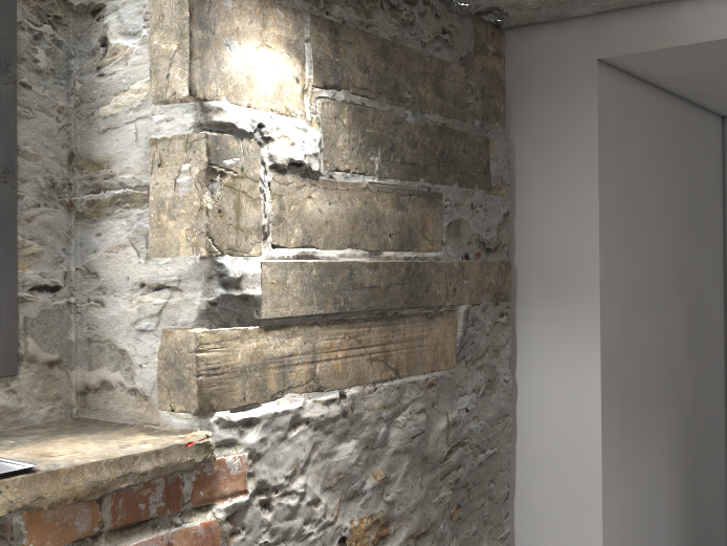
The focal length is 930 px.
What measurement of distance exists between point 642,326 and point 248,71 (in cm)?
172

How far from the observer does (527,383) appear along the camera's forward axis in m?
2.91

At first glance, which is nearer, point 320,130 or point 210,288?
point 210,288

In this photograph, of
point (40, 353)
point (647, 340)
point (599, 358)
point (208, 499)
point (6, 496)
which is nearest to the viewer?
point (6, 496)

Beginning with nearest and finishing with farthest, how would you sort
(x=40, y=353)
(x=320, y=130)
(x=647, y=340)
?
1. (x=40, y=353)
2. (x=320, y=130)
3. (x=647, y=340)

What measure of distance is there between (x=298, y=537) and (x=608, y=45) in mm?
1673

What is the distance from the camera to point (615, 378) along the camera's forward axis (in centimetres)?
286

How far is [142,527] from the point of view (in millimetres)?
1716

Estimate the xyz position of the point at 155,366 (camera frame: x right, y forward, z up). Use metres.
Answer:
(-0.42, 1.91, -0.19)

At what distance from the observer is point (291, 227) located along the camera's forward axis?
2057 mm

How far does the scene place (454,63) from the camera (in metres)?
2.63

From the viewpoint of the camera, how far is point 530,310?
290 cm

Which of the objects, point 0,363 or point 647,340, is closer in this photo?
point 0,363

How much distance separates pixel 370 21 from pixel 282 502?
117 cm

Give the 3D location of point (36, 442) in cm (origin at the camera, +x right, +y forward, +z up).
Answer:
(-62, 177, -32)

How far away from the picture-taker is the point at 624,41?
271 centimetres

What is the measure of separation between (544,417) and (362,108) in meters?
1.18

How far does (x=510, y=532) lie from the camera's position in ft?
9.67

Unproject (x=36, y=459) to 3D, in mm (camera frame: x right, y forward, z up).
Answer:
(-568, 1625, -323)

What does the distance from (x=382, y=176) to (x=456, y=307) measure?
19.6 inches

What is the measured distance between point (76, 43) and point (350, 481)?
1.18 meters

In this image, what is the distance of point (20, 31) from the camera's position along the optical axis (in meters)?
1.93

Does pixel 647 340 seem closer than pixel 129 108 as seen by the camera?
No
